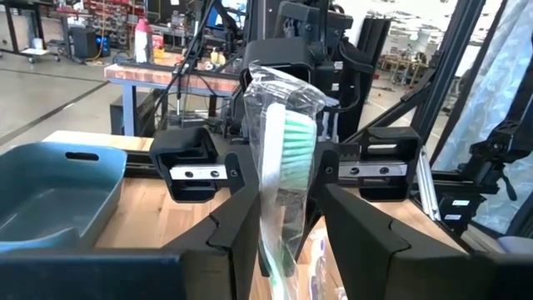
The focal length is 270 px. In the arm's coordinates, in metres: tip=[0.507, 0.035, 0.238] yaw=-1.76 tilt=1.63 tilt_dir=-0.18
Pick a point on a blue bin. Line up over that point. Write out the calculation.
Blue bin: at (60, 177)
Where the gripper would land: (281, 270)
Error right in the picture ~ -0.315 m
Error up in the picture ~ 0.279 m
Picture right, in the arm's axes = (cos(yaw), sin(yaw)) = (cos(-1.76), sin(-1.76)) = (-0.188, -0.982)
Picture up, in the arm's axes = (-sin(yaw), cos(yaw)) = (0.982, -0.188)
Move = error right * picture right + error up * picture up = -0.315 * (-0.188, -0.982) + 0.279 * (0.982, -0.188) = (0.333, 0.257) m
Target = tip + move = (0.507, 0.035) + (0.333, 0.257) = (0.840, 0.292) m
Distance to move = sqrt(0.333**2 + 0.257**2) = 0.421 m
Lined up before moving (within 0.02 m)? 0.421 >= 0.02, so no
